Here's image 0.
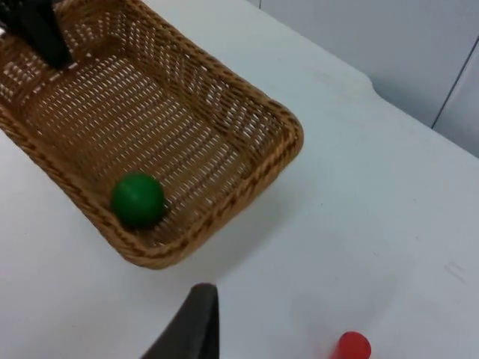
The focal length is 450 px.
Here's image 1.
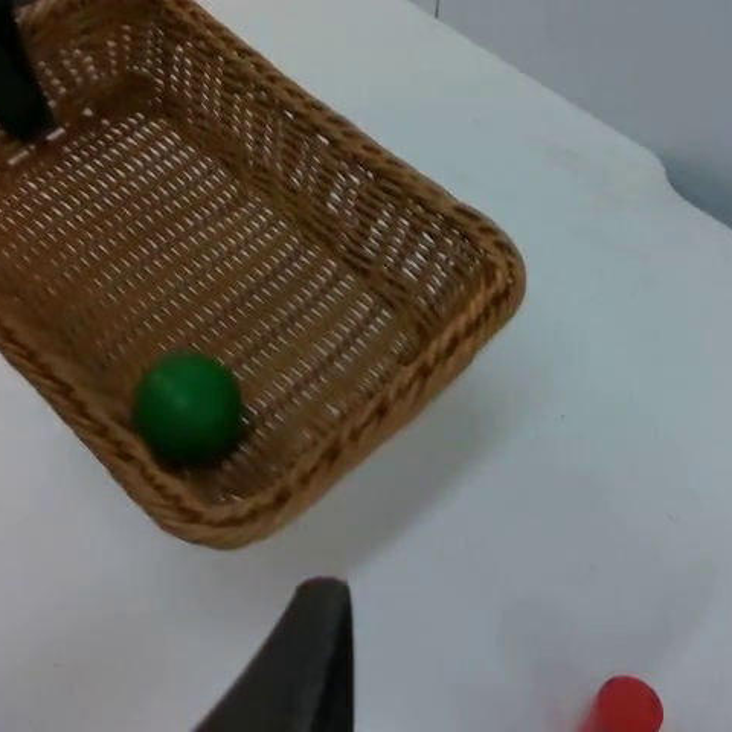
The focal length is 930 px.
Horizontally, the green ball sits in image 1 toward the left.
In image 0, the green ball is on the left.
